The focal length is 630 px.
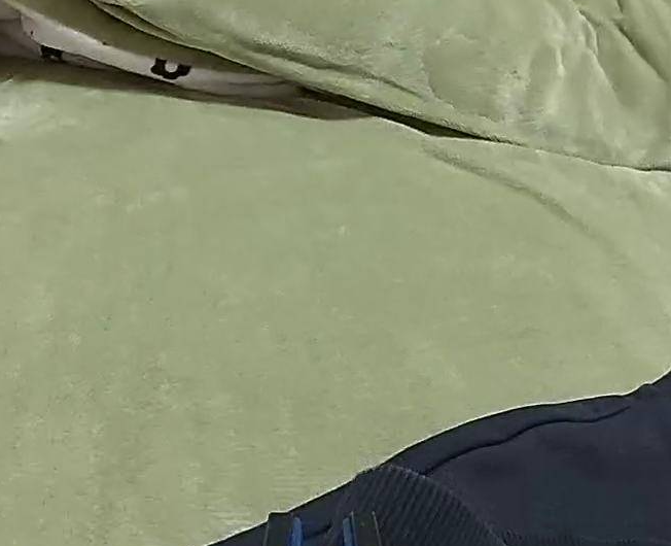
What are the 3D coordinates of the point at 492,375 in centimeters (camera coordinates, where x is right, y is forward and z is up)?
(6.3, 24.6, -4.0)

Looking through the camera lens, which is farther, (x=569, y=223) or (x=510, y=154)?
(x=510, y=154)

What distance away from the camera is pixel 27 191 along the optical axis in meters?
0.301

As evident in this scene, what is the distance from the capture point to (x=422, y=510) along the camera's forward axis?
0.492 feet

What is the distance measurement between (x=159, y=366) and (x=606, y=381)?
0.610 feet

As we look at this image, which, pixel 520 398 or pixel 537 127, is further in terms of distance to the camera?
pixel 537 127

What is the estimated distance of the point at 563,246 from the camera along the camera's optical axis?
1.128ft

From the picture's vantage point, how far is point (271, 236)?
30.1 centimetres

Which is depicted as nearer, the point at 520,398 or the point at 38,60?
the point at 520,398

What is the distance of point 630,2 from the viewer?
1.710 ft

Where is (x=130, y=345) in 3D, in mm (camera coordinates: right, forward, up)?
(-76, 226, -26)

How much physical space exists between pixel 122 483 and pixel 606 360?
0.690ft

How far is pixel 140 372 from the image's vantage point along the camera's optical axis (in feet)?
0.706

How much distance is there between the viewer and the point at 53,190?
11.99 inches

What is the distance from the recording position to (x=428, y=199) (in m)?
0.359

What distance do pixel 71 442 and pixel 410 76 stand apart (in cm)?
34.6

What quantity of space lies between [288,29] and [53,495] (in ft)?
1.127
